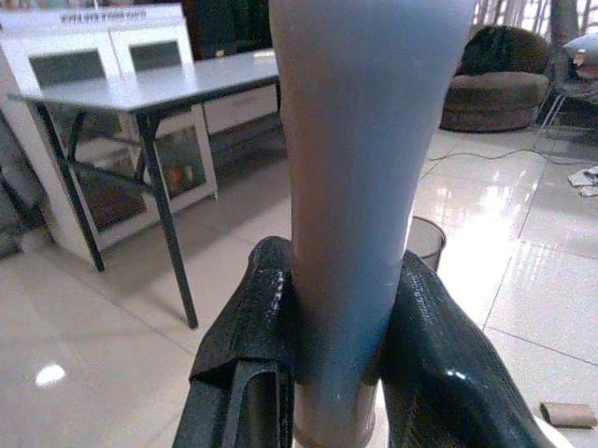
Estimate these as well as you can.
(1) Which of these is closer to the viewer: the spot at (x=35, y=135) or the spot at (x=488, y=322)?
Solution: The spot at (x=488, y=322)
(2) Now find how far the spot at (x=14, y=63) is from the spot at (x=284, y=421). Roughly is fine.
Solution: Roughly 146 centimeters
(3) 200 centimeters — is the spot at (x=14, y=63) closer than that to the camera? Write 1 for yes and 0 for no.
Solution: 1
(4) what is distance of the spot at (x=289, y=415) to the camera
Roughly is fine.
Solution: Roughly 6 centimeters
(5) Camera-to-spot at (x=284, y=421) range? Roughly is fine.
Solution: Roughly 6 centimeters
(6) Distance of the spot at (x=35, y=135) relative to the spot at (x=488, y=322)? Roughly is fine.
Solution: Roughly 151 centimeters
